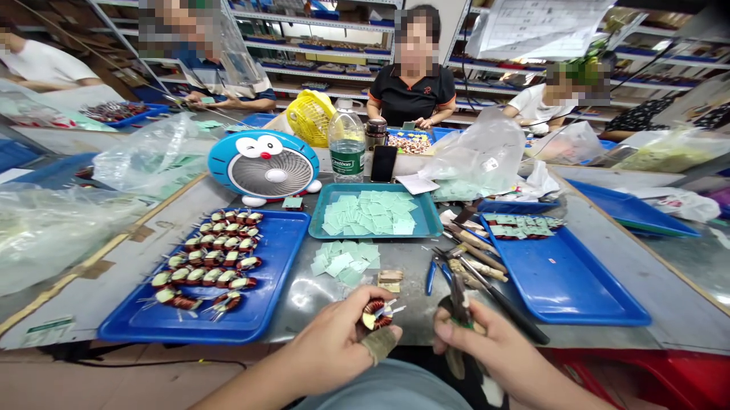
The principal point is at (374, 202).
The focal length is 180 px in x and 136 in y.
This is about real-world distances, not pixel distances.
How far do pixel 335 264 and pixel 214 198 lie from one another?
38.9 centimetres

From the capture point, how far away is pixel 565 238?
1.722ft

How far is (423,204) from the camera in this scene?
0.551 metres

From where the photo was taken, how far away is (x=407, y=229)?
479 mm

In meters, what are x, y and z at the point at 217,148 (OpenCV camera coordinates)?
(-0.322, -0.147, 0.370)

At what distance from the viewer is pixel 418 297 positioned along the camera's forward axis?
1.237 feet

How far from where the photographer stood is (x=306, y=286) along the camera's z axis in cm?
37.6

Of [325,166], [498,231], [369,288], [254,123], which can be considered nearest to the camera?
[369,288]

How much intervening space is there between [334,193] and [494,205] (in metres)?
0.499

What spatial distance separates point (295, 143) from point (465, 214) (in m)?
0.502

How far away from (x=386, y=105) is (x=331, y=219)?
40.90 inches

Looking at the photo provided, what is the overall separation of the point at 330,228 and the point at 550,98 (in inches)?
54.53

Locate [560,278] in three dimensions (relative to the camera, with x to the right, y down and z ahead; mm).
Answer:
(453, 246, 440)

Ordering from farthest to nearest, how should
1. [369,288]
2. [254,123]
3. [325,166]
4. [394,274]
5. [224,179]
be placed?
[254,123] → [325,166] → [224,179] → [394,274] → [369,288]

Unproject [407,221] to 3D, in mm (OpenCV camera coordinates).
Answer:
(91, 67, 499)

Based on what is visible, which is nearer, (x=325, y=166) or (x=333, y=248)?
(x=333, y=248)

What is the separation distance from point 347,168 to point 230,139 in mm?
273

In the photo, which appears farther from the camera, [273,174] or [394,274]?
[273,174]

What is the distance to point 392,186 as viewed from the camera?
23.42 inches

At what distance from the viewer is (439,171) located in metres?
0.483

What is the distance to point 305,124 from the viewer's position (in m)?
0.611

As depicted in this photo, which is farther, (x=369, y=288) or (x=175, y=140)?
(x=175, y=140)

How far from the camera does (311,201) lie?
561 millimetres
